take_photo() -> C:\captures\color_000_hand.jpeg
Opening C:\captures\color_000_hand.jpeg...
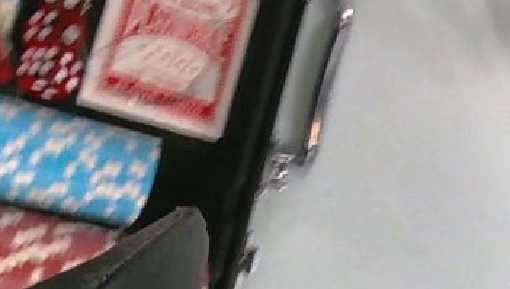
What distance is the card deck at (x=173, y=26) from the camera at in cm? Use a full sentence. The range from the camera to the card deck at (x=173, y=26) is 30 cm.
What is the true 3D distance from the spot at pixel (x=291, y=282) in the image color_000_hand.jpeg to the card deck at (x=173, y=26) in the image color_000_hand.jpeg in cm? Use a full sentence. A string stretched from the spot at pixel (x=291, y=282) in the image color_000_hand.jpeg to the card deck at (x=173, y=26) in the image color_000_hand.jpeg would measure 15 cm.
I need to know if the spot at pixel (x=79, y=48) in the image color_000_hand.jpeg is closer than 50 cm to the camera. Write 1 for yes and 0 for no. 1
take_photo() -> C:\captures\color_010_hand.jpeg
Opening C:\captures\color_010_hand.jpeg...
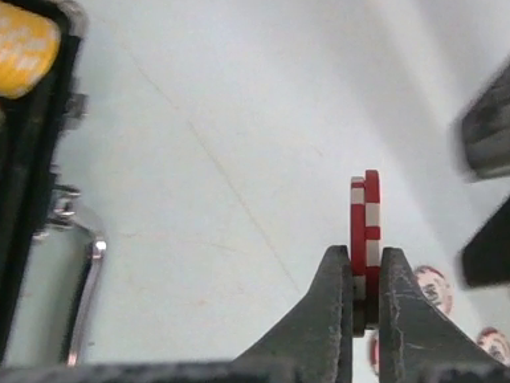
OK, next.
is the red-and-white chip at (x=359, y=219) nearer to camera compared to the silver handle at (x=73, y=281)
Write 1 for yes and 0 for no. 1
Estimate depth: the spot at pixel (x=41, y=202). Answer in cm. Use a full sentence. The camera's distance to the spot at pixel (x=41, y=202) comes out to 26 cm.
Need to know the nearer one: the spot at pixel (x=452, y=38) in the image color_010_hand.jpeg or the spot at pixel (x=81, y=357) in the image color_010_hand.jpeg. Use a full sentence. Checking the spot at pixel (x=452, y=38) in the image color_010_hand.jpeg against the spot at pixel (x=81, y=357) in the image color_010_hand.jpeg, the one with less depth is the spot at pixel (x=81, y=357) in the image color_010_hand.jpeg.
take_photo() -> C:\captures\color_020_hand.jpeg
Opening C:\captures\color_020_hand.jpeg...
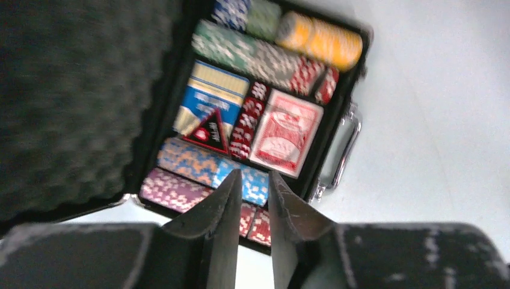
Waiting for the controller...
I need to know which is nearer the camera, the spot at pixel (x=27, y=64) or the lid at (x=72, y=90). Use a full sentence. Of the spot at pixel (x=27, y=64) and the lid at (x=72, y=90), the shallower in depth is the spot at pixel (x=27, y=64).
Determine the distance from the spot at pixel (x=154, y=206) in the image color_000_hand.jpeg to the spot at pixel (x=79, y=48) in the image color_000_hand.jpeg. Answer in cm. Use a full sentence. The distance of the spot at pixel (x=154, y=206) in the image color_000_hand.jpeg from the spot at pixel (x=79, y=48) in the image color_000_hand.jpeg is about 8 cm.
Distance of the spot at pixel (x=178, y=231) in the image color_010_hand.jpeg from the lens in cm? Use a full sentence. The spot at pixel (x=178, y=231) in the image color_010_hand.jpeg lies at roughly 32 cm from the camera.
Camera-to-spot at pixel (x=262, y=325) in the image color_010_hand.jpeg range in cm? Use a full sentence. The camera sees the spot at pixel (x=262, y=325) in the image color_010_hand.jpeg at a depth of 33 cm.
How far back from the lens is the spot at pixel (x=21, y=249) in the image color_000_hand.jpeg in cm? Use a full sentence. From the look of it, the spot at pixel (x=21, y=249) in the image color_000_hand.jpeg is 27 cm from the camera.
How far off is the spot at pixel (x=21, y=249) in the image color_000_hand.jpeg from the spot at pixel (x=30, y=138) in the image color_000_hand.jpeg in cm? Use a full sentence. Measured in 3D, the distance from the spot at pixel (x=30, y=138) in the image color_000_hand.jpeg to the spot at pixel (x=21, y=249) in the image color_000_hand.jpeg is 4 cm.
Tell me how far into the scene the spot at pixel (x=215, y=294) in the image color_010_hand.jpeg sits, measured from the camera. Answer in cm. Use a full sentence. Seen from the camera, the spot at pixel (x=215, y=294) in the image color_010_hand.jpeg lies at a depth of 32 cm.
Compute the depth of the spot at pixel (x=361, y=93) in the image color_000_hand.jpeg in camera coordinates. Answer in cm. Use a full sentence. The spot at pixel (x=361, y=93) in the image color_000_hand.jpeg appears at a camera distance of 36 cm.
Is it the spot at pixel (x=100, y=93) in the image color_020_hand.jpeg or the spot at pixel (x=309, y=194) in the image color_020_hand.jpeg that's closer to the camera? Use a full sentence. Comparing the spot at pixel (x=100, y=93) in the image color_020_hand.jpeg with the spot at pixel (x=309, y=194) in the image color_020_hand.jpeg, the nearer to the camera is the spot at pixel (x=100, y=93) in the image color_020_hand.jpeg.
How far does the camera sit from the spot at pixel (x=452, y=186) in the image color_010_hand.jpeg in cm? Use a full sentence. Seen from the camera, the spot at pixel (x=452, y=186) in the image color_010_hand.jpeg lies at a depth of 44 cm.
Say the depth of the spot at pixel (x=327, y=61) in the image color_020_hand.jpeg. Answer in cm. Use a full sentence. The spot at pixel (x=327, y=61) in the image color_020_hand.jpeg has a depth from the camera of 30 cm.
